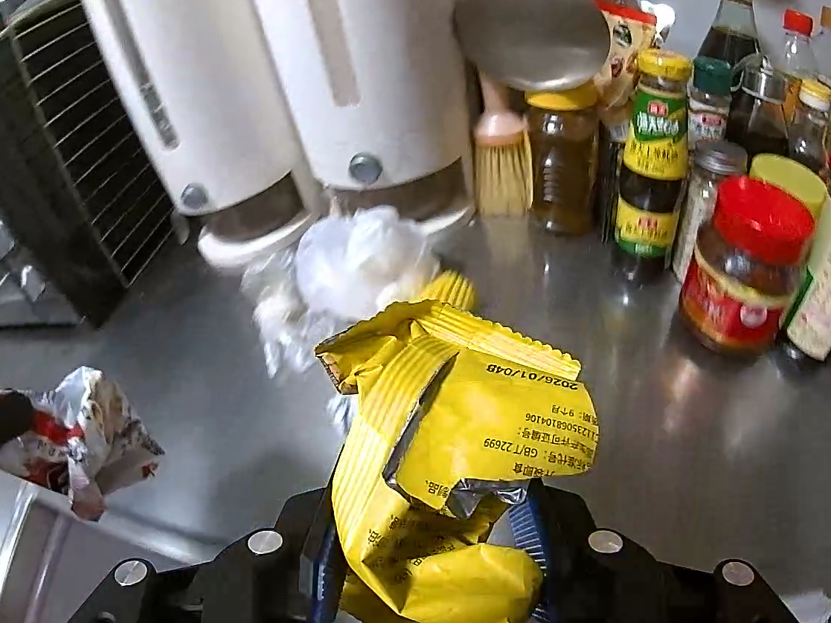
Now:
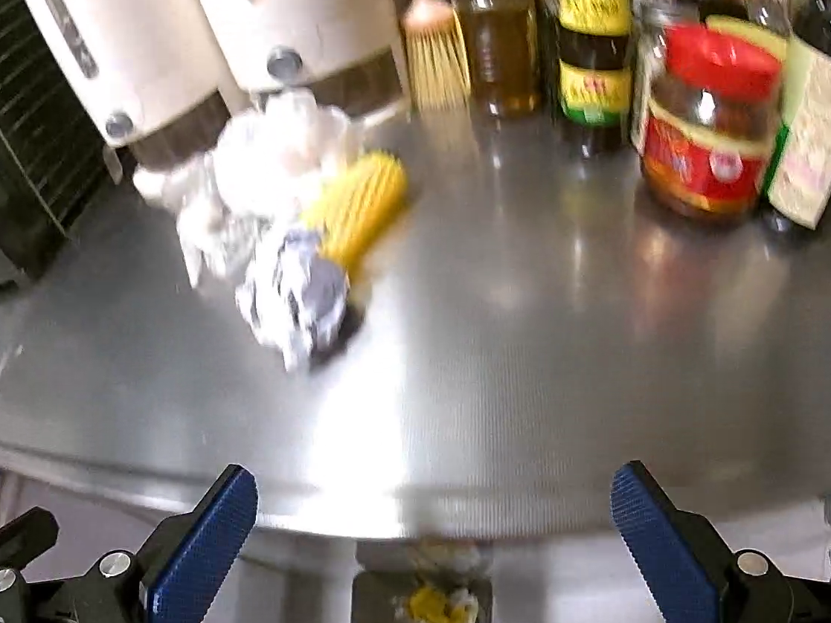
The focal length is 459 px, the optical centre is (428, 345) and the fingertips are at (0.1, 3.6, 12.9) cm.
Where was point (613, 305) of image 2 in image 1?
[639, 421]
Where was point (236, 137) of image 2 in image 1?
[319, 242]
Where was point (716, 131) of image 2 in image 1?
[748, 287]
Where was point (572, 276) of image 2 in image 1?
[605, 391]
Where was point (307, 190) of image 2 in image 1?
[383, 298]
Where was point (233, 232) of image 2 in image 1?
[310, 328]
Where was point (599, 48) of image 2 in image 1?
[655, 190]
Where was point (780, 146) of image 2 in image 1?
[803, 292]
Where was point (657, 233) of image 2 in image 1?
[685, 360]
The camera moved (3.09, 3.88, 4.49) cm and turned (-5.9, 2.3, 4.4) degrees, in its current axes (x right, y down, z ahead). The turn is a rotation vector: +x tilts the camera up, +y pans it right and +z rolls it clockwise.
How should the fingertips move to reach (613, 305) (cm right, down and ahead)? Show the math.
Match in image 1: (639, 421)
Lens distortion: too large to triangulate
Depth by eye ~ 22.5 cm
Right of the camera ~ 9.6 cm
Down from the camera ~ -2.1 cm
From the fingertips = (right, down, depth) - fingertips = (9.6, -2.1, 22.5) - (0.1, 3.6, 12.9) = (9.5, -5.7, 9.6) cm
Between the fingers? no
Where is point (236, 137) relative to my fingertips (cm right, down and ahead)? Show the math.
Match in image 1: (319, 242)
Lens distortion: too large to triangulate
Depth by eye ~ 27.1 cm
Right of the camera ~ -13.2 cm
Down from the camera ~ -14.3 cm
From the fingertips = (right, down, depth) - fingertips = (-13.2, -14.3, 27.1) - (0.1, 3.6, 12.9) = (-13.3, -17.9, 14.2) cm
Between the fingers? no
